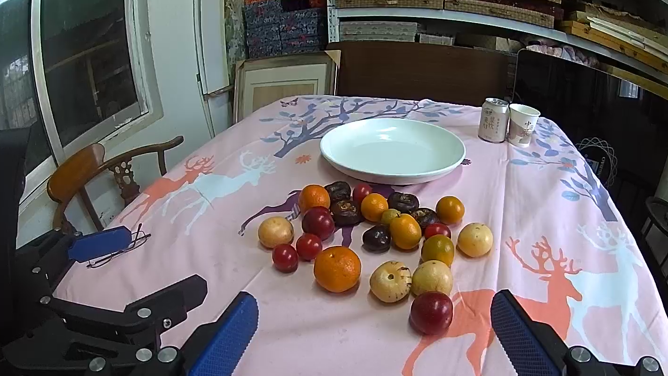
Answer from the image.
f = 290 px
Q1. Suppose the orange seen at (338, 265) got nudged directly toward the paper cup seen at (523, 117). Would it move to the left or right in the image?
A1. right

Q2. Reading the objects left to right like words in a sentence, does the paper cup seen at (523, 117) come after or before the orange seen at (338, 265)?
A2. after

Q3. Would a student be correct in claiming the camera is closer to the dark red fruit seen at (432, 310) than to the paper cup seen at (523, 117)?
A3. yes

Q4. Suppose the orange seen at (338, 265) and the paper cup seen at (523, 117) traded spots. Would the orange seen at (338, 265) then be nearer the camera than the paper cup seen at (523, 117)?
A4. no

